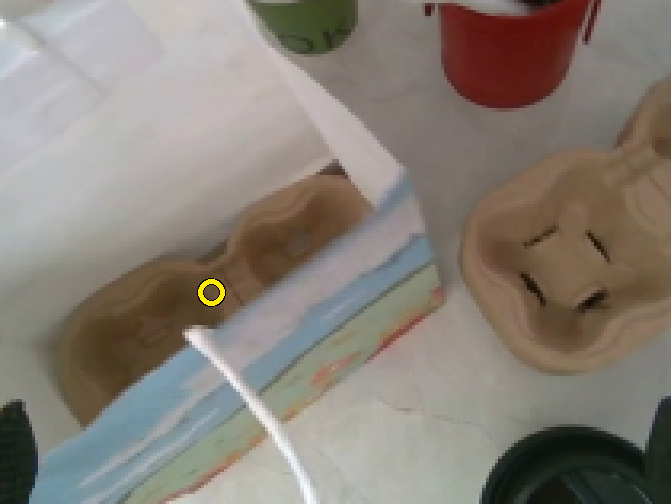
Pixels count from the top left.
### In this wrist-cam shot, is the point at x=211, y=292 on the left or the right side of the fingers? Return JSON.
{"value": "left"}

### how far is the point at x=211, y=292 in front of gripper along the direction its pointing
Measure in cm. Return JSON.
{"value_cm": 25.0}

